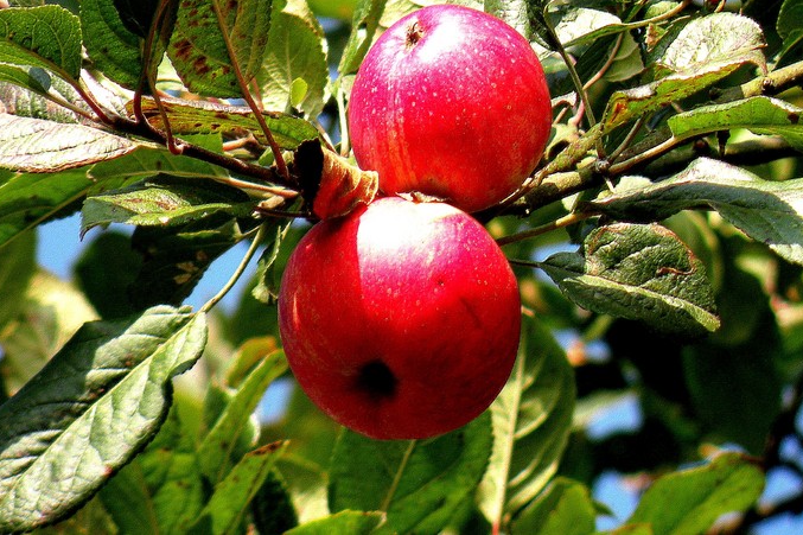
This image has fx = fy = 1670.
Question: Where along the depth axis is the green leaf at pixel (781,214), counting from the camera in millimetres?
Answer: approx. 479mm

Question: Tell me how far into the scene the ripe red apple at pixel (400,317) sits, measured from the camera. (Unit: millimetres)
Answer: approx. 467mm

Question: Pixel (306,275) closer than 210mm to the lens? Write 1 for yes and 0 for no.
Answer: 0

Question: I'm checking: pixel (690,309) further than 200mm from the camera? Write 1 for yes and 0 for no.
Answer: 1

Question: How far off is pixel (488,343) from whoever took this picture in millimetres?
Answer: approx. 476mm

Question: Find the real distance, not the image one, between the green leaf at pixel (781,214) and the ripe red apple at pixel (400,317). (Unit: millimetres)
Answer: approx. 113mm

